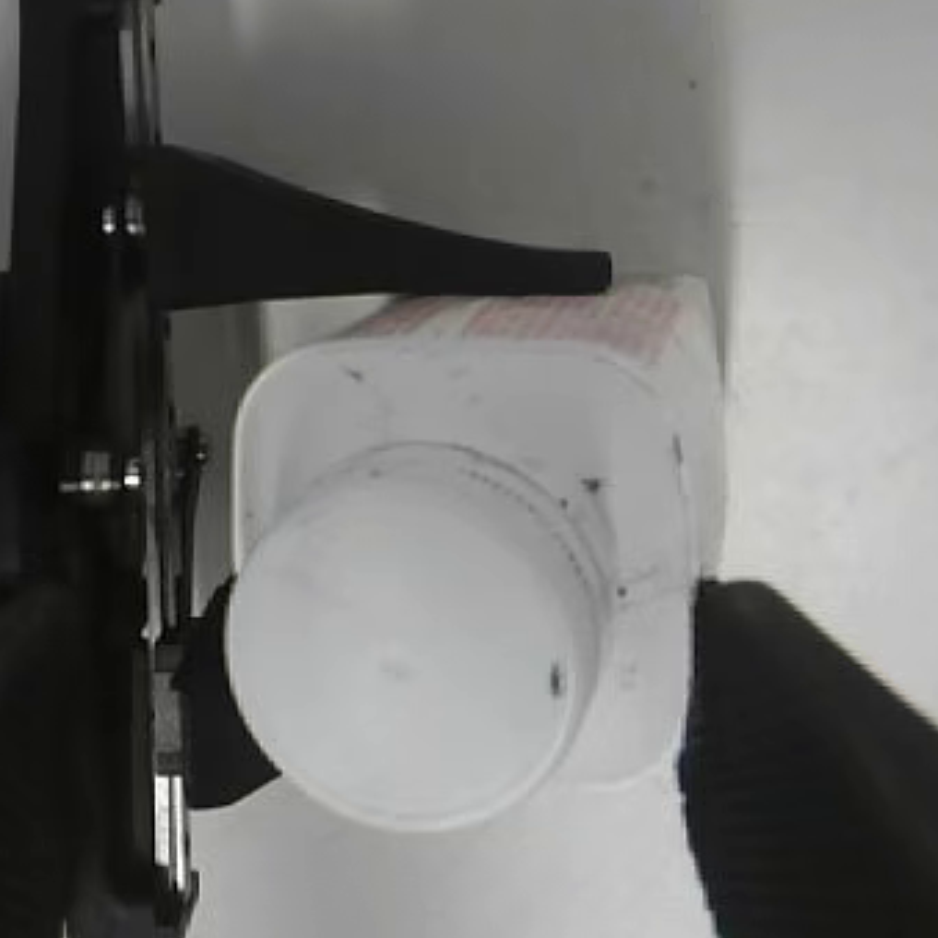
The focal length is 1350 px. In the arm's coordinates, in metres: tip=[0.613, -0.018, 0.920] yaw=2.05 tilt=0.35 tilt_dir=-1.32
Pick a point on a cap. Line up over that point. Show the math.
Cap: at (402, 651)
Where the gripper would land: (432, 613)
Error right in the image ≈ -0.003 m
Error up in the image ≈ -0.004 m
Image right, in the arm's axes = (cos(yaw), sin(yaw)) = (cos(2.05), sin(2.05)) = (-0.461, 0.887)
Image up, in the arm's axes = (-sin(yaw), cos(yaw)) = (-0.887, -0.461)
Move = error right × image right + error up × image up = -0.003 × (-0.461, 0.887) + (-0.004) × (-0.887, -0.461) = (0.005, -0.001) m
New position = tip + move = (0.613, -0.018) + (0.005, -0.001) = (0.618, -0.019) m
Distance to move = √(0.005² + (-0.001)²) = 0.005 m
Lined up before the move (within 0.02 m)? 0.005 < 0.02, so yes
